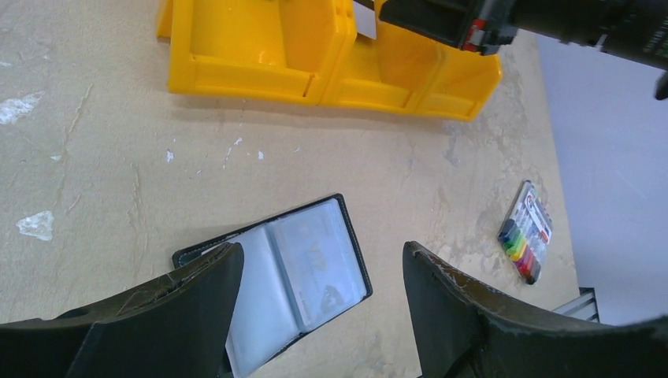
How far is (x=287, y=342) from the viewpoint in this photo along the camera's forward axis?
266mm

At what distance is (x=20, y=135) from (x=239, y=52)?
16.0 cm

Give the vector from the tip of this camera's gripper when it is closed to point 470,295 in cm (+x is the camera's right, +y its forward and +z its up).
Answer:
(4.1, -6.3, -0.1)

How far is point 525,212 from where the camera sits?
0.527 meters

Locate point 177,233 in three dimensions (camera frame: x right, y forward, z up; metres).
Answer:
(-0.115, 0.239, -0.029)

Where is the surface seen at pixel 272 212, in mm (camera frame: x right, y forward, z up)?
(-56, 285, -17)

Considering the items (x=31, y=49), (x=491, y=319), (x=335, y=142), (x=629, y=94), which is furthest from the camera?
(x=629, y=94)

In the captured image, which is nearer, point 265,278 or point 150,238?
point 150,238

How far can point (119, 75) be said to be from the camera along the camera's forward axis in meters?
0.232

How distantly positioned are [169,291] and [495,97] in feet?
1.882

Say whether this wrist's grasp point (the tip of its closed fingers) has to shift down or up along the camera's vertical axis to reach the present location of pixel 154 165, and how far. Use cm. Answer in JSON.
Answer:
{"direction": "up", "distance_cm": 4.4}

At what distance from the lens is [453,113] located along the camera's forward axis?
406mm

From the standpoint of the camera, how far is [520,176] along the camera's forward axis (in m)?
0.556

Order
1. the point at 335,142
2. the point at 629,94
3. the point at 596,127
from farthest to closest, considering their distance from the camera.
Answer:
the point at 596,127, the point at 629,94, the point at 335,142

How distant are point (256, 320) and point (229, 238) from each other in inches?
2.53

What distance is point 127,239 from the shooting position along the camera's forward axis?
0.220 meters

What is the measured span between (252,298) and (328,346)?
9.1 centimetres

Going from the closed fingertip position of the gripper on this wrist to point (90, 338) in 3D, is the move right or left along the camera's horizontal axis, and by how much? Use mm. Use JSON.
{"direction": "left", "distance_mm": 35}

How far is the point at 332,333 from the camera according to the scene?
11.89 inches

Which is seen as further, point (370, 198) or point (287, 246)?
point (370, 198)

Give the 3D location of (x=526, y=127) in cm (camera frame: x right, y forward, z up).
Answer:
(33.3, 59.7, 11.6)

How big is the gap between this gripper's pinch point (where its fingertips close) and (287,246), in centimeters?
13.5

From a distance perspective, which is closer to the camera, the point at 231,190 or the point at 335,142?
the point at 231,190

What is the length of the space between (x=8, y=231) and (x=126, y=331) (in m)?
0.188

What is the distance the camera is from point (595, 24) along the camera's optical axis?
0.636 feet

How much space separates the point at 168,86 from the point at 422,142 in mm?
291

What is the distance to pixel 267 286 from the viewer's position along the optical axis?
0.859 feet
